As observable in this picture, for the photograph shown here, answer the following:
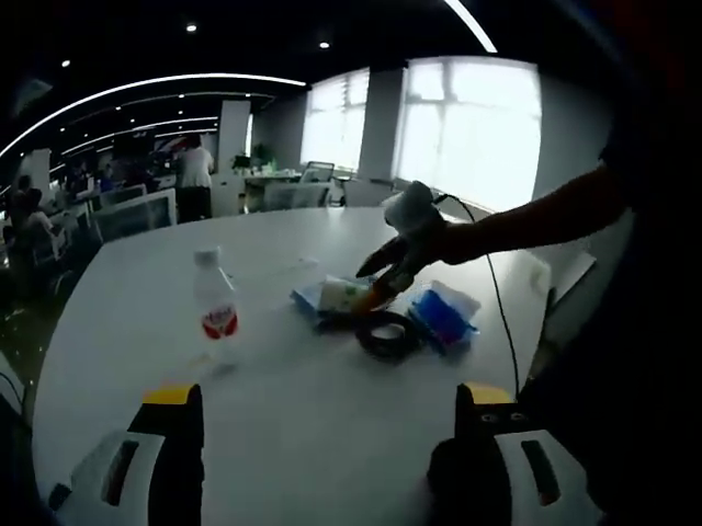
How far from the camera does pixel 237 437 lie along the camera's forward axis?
21.3cm

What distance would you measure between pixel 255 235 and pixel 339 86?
12.979ft

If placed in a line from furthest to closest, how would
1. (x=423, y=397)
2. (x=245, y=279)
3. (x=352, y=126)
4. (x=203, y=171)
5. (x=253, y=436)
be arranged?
(x=352, y=126), (x=203, y=171), (x=245, y=279), (x=423, y=397), (x=253, y=436)

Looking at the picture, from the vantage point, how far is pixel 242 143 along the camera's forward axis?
4.168 metres

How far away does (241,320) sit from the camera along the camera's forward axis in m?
0.396

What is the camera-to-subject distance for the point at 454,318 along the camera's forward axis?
15.76 inches

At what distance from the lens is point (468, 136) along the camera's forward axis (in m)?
1.813

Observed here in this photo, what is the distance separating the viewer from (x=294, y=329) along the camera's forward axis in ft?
1.282

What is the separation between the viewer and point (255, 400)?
264mm

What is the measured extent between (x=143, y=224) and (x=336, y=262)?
0.909 metres

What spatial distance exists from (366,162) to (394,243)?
3.114m

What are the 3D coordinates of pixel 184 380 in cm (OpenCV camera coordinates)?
(-23.2, 15.4, 26.5)

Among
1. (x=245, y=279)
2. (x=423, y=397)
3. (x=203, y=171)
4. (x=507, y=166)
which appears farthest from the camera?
(x=203, y=171)

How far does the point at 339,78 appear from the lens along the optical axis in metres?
2.992

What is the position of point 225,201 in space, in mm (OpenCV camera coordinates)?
(-1489, -985, 2634)

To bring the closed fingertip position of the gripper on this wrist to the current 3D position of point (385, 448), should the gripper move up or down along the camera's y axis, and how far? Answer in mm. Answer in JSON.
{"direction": "down", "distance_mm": 154}

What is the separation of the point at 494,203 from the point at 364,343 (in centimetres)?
223.7

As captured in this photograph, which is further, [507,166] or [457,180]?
[457,180]

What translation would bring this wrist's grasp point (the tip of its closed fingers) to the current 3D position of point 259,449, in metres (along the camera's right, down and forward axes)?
(-0.093, 0.151, 0.081)

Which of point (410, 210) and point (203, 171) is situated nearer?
point (410, 210)

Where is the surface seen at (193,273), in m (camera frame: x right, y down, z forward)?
(-0.378, -0.010, 0.514)

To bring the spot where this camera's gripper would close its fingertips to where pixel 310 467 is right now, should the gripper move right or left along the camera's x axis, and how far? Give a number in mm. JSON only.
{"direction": "left", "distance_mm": 31}

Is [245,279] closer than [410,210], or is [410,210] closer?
[410,210]

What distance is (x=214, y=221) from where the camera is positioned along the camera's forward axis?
2.835 ft

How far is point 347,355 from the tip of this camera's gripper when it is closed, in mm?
237

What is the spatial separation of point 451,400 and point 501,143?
2.372m

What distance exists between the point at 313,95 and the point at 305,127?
0.745 metres
